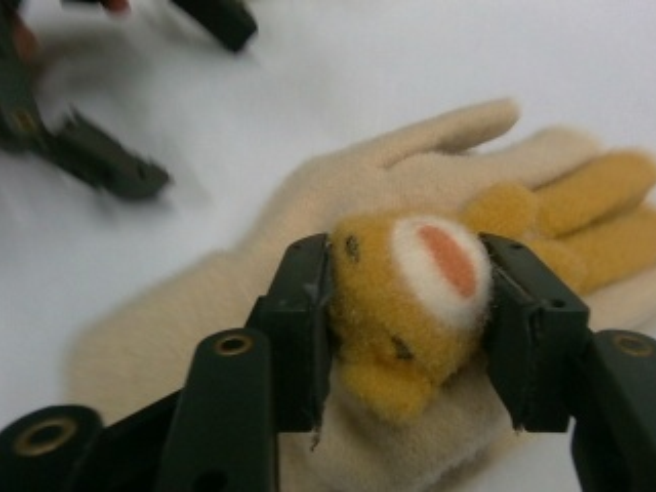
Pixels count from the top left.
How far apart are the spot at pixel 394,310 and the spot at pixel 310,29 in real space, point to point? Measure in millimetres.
204 millimetres
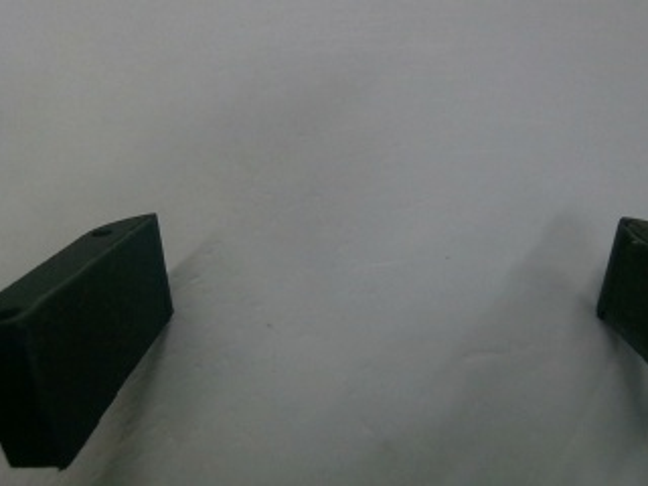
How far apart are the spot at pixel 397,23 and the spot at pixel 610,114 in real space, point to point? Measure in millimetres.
66 millimetres
